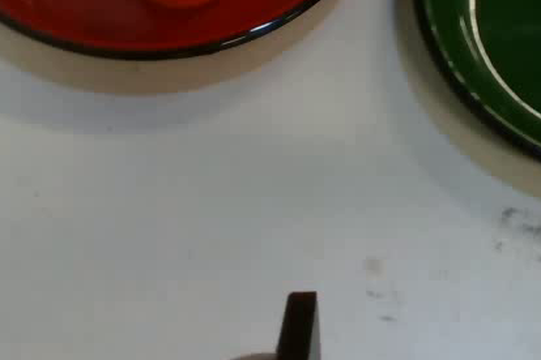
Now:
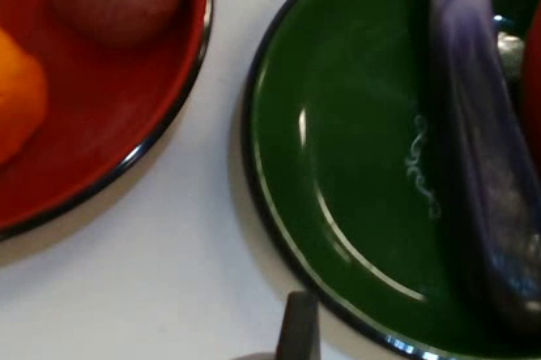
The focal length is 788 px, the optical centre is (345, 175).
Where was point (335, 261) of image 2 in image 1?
[490, 88]
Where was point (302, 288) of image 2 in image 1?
[457, 119]
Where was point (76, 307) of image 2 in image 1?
[267, 120]
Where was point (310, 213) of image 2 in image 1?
[467, 53]
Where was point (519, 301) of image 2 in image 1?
out of view
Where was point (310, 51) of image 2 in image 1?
out of view
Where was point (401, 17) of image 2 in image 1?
out of view
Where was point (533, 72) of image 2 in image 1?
out of view
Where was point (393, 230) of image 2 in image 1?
out of view
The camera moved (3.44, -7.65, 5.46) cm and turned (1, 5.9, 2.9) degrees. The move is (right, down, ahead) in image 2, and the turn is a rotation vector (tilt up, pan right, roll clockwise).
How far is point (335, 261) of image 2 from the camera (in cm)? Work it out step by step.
Same point in image 1: (490, 88)
Lens distortion: small
Corrected for the turn = (490, 88) rotated by (-1, -5.9, -2.9) degrees = (403, 98)
Parallax in y = 98 − 261 = -163 px
Pixels from centre = 98 − 175 = -77 px
Depth = (focal length × move down − pixels from centre × move ahead) ÷ parallax = (788 × (-7.65) − (-77) × 5.46) ÷ (-163) = (-6028.2 − (-420.42)) ÷ (-163) = -5607.78 ÷ (-163) = 34.4 cm
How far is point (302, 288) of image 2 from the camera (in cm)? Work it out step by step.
Same point in image 1: (457, 119)
Lens distortion: small
Corrected for the turn = (457, 119) rotated by (-1, -5.9, -2.9) degrees = (372, 130)
Parallax in y = 130 − 288 = -158 px
Pixels from centre = 130 − 175 = -45 px
Depth = (focal length × move down − pixels from centre × move ahead) ÷ parallax = (788 × (-7.65) − (-45) × 5.46) ÷ (-158) = (-6028.2 − (-245.7)) ÷ (-158) = -5782.5 ÷ (-158) = 36.6 cm
